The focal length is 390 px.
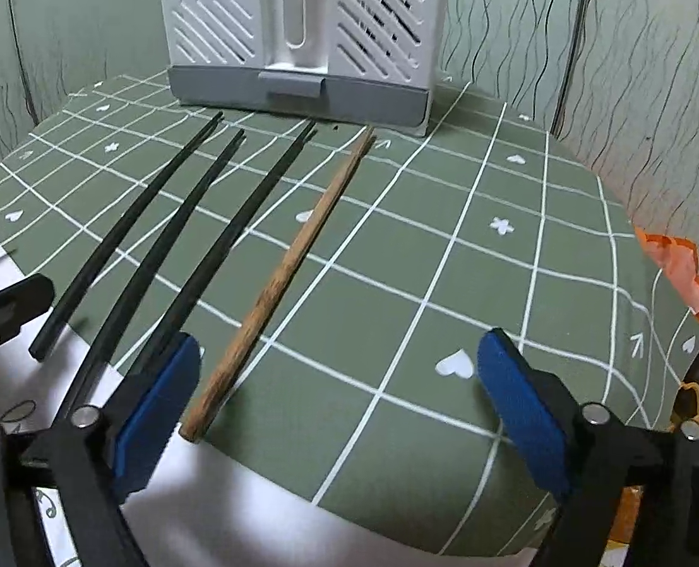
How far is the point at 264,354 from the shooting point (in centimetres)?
15.3

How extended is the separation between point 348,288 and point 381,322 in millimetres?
23

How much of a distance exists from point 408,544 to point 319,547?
29 mm

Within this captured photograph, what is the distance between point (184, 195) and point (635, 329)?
272mm

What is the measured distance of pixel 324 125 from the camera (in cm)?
29.1

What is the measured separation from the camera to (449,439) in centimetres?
13.1

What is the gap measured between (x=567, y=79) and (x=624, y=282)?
1.641 feet

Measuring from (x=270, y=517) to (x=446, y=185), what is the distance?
210 millimetres

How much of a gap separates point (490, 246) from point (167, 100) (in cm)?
33.0

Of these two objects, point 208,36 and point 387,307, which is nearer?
point 387,307

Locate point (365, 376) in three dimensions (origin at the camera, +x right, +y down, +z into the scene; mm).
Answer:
(6, 36, 149)

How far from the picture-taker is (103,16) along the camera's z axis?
569 millimetres

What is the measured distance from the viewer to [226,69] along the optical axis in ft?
0.91

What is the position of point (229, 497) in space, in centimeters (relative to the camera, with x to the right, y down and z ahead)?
(-3.9, 7.3, 11.2)

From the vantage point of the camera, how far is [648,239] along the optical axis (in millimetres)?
499

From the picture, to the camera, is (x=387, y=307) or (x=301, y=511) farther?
(x=387, y=307)

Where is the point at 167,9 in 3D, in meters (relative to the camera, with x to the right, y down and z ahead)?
(-0.159, -0.234, 0.248)

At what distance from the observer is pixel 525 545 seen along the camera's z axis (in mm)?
107

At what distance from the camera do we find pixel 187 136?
0.889 ft

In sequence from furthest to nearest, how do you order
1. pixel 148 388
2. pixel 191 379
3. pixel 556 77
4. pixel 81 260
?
pixel 556 77, pixel 81 260, pixel 191 379, pixel 148 388

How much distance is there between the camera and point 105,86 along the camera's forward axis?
357 millimetres

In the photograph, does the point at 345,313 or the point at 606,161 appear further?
the point at 606,161

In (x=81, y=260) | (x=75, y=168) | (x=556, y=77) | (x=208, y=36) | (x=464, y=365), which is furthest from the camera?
(x=556, y=77)
